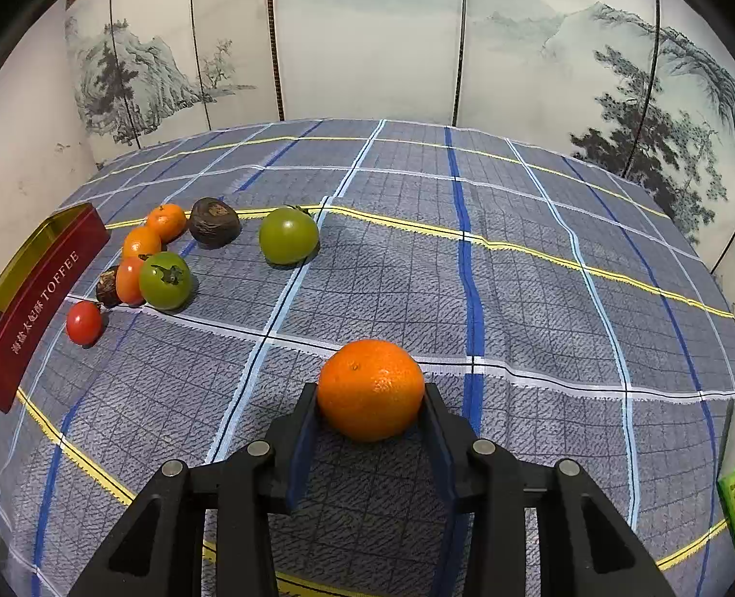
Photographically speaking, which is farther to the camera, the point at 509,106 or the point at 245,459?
the point at 509,106

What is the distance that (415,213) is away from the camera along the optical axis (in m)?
0.222

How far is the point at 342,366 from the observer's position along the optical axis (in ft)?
0.332

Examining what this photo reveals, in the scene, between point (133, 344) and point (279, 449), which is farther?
point (133, 344)

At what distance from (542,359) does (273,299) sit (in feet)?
0.495

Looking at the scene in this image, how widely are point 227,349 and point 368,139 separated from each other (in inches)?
13.01

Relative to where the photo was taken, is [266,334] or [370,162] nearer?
[266,334]

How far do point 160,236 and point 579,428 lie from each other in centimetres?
31.0

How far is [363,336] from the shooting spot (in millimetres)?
145

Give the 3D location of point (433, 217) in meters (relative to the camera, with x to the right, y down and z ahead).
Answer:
(0.051, -0.063, 0.218)

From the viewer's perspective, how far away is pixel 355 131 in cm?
38.2

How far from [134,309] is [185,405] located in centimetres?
9.6

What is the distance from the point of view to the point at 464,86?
1.926 ft

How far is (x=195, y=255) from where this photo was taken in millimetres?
195

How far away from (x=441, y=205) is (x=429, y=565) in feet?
0.782

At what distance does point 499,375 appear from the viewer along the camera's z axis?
0.414 ft

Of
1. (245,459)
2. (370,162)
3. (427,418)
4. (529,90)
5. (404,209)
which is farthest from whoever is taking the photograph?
(529,90)

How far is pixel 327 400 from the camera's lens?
0.326 ft

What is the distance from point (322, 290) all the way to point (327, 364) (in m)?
0.068

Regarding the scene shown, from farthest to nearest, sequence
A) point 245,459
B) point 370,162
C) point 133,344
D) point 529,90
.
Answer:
point 529,90
point 370,162
point 133,344
point 245,459

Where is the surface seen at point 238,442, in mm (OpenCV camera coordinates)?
(-56, 62, 108)

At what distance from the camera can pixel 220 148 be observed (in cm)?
38.2

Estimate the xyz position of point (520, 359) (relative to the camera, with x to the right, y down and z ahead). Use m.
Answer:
(0.077, 0.030, 0.132)
